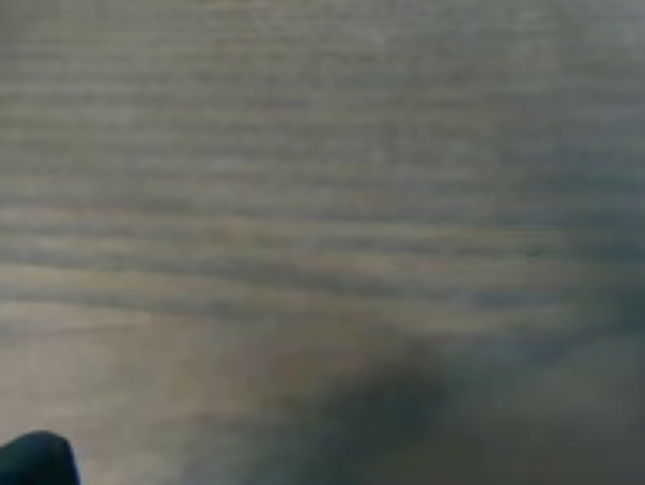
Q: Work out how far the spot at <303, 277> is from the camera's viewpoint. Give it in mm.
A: 223 millimetres
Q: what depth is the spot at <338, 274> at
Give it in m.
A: 0.221 metres
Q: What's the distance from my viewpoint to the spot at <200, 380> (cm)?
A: 22.0 centimetres
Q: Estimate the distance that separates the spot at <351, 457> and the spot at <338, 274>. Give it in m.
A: 0.037 metres
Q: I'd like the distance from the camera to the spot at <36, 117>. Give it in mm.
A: 254 millimetres
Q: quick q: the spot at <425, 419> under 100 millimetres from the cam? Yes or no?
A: No
